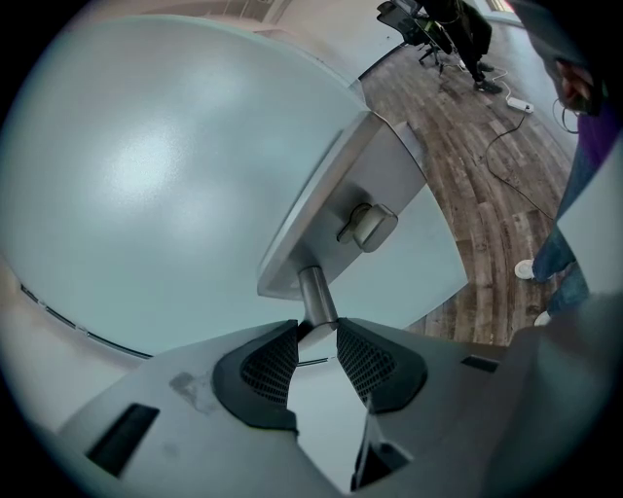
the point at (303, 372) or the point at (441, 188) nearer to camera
The point at (303, 372)
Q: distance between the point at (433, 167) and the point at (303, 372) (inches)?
65.6in
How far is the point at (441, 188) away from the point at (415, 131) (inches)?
31.5in
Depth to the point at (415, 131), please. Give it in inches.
43.4in
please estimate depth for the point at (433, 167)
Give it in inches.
36.5in
